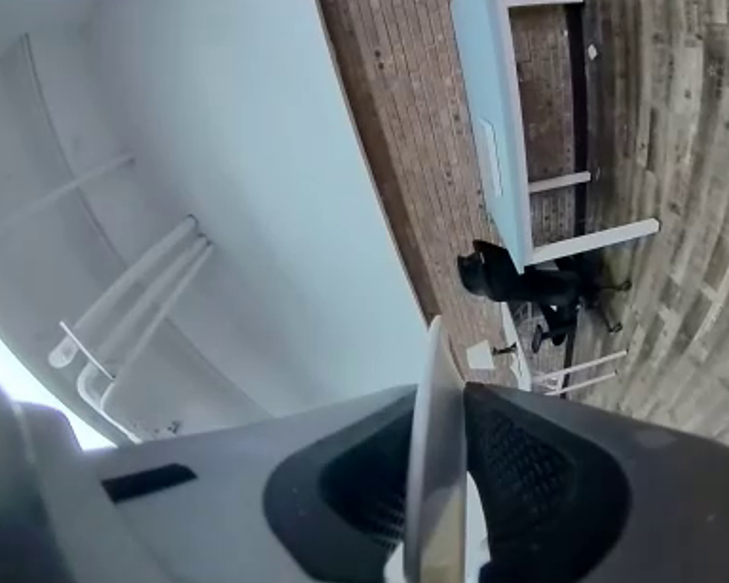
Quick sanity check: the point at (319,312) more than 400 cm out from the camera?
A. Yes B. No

B

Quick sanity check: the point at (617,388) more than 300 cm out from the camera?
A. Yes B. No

B

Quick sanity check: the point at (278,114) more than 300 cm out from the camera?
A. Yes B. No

B

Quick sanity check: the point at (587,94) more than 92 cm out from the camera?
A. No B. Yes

B

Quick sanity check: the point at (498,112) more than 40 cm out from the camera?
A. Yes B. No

A

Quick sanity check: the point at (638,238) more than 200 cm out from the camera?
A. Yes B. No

B

